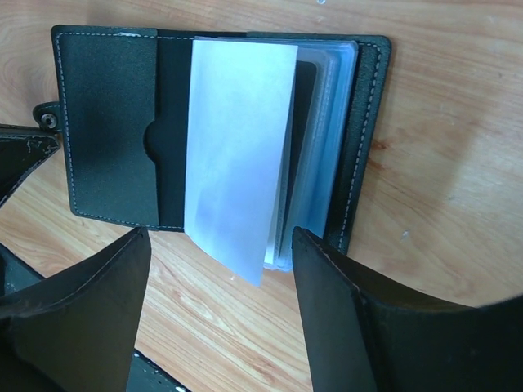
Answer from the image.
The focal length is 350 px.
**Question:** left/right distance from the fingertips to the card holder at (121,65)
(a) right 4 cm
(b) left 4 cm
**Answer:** b

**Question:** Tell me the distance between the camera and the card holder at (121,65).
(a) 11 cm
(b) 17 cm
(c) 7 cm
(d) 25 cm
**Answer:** b

